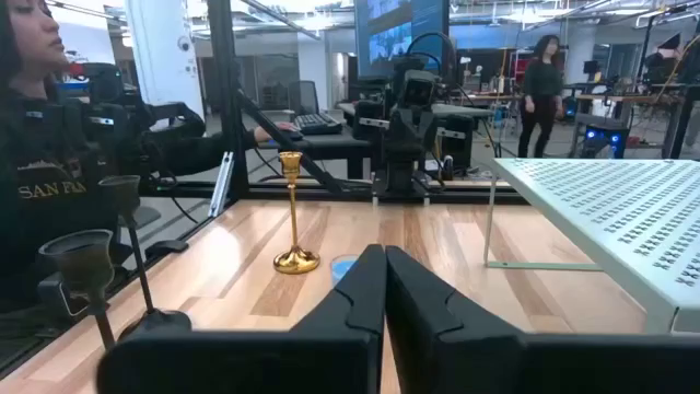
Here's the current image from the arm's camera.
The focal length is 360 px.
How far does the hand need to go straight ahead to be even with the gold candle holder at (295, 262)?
Approx. 33.6 centimeters.

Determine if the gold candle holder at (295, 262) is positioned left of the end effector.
Yes.

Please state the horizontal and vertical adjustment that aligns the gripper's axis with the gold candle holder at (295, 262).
8.9 centimeters left and 19.9 centimeters down.

